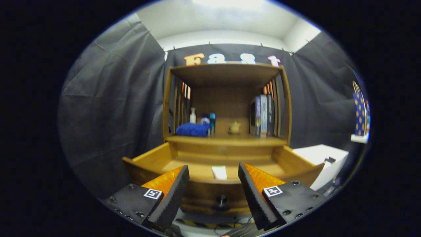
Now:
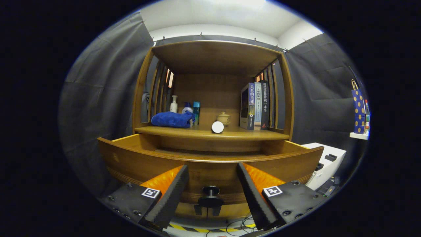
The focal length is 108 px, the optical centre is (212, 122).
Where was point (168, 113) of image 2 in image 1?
[189, 124]
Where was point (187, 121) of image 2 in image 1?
[206, 131]
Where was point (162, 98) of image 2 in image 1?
[183, 110]
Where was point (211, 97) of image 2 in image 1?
[225, 108]
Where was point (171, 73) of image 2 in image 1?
[188, 87]
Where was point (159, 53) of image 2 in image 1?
[176, 72]
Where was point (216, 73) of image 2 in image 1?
[227, 86]
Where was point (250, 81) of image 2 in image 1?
[257, 93]
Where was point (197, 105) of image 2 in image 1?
[213, 116]
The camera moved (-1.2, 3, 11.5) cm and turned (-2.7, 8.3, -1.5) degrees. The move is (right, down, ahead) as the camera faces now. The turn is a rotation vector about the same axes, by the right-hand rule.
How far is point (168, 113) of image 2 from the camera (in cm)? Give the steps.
Same point in image 1: (189, 124)
Lens distortion: small
Corrected for the turn = (189, 124) rotated by (2.7, -8.3, 1.5) degrees = (172, 118)
Parallax in y = 118 − 113 = 5 px, too small to triangulate
Depth ≈ 49.0 cm
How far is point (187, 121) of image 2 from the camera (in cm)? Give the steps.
Same point in image 1: (206, 131)
Lens distortion: small
Corrected for the turn = (206, 131) rotated by (2.7, -8.3, 1.5) degrees = (190, 126)
Parallax in y = 126 − 121 = 5 px, too small to triangulate
Depth ≈ 47.8 cm
